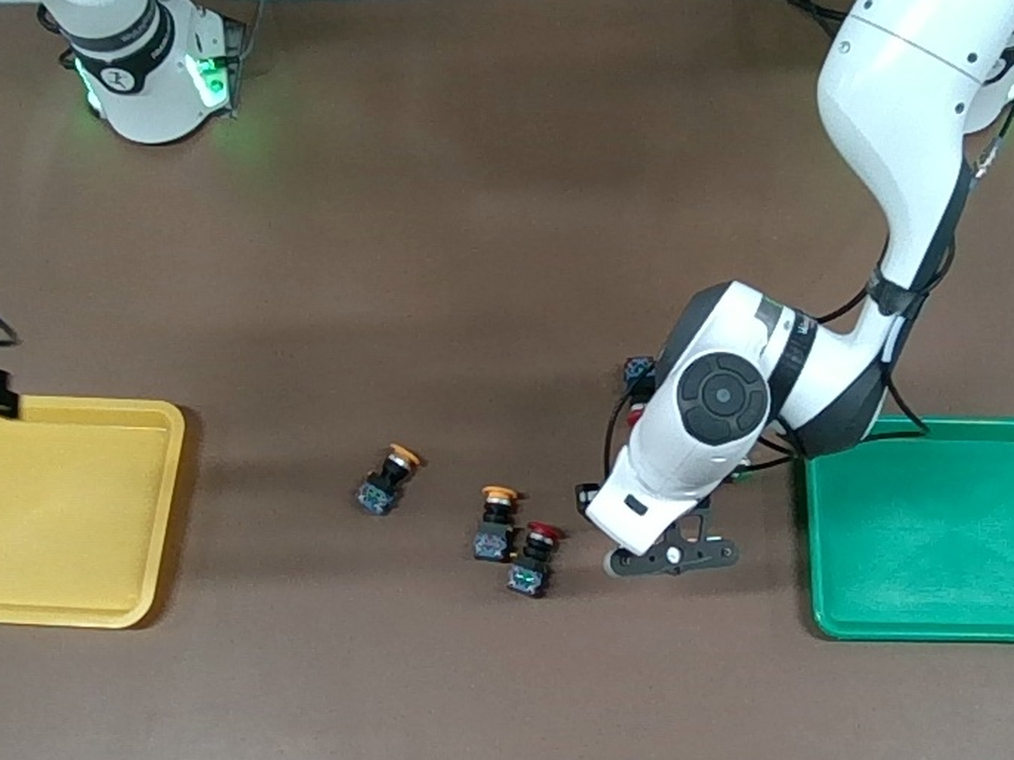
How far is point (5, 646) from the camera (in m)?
1.055
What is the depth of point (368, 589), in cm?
106.9
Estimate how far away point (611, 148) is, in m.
1.251
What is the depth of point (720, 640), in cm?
104.4
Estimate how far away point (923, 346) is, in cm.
116.6
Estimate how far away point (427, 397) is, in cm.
114.7
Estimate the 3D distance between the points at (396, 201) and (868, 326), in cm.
69.2
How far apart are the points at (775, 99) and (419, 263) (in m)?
0.529
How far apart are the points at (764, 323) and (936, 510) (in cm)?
44.7
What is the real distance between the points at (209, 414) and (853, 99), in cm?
80.7
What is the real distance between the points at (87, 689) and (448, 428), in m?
0.482
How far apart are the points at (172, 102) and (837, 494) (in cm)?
96.0
